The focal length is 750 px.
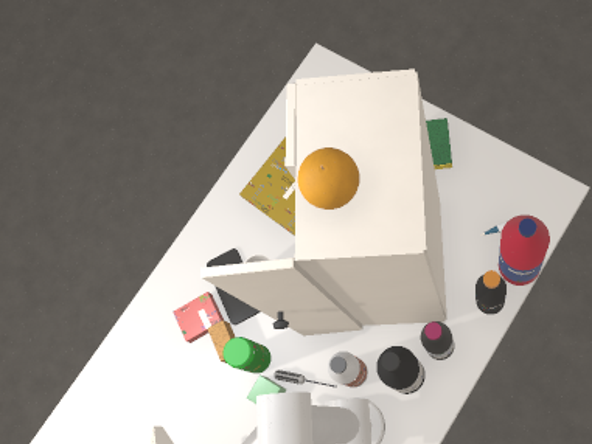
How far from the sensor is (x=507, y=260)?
1.39m

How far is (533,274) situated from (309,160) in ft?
2.25

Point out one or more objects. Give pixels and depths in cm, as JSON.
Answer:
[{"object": "box", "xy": [198, 317], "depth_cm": 166.2}, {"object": "jar", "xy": [246, 354], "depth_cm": 149.1}, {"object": "bottle", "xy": [347, 370], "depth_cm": 142.7}]

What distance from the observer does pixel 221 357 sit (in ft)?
5.27

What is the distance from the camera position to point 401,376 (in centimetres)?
133.9

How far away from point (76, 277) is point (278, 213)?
1037 millimetres

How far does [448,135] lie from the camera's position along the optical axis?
1635 mm

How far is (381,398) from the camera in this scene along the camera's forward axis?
61.19 inches

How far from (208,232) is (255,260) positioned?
6.60 inches

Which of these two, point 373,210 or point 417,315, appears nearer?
point 373,210

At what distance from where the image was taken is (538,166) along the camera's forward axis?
160.3 centimetres

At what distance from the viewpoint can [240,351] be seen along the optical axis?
149.6 cm

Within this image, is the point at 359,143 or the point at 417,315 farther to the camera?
the point at 417,315

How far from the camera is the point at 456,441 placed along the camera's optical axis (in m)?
2.08

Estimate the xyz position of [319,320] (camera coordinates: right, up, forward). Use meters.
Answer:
(0.046, -0.186, 1.444)

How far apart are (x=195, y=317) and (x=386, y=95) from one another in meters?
0.80

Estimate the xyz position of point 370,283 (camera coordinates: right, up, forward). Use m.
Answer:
(0.116, -0.095, 1.166)
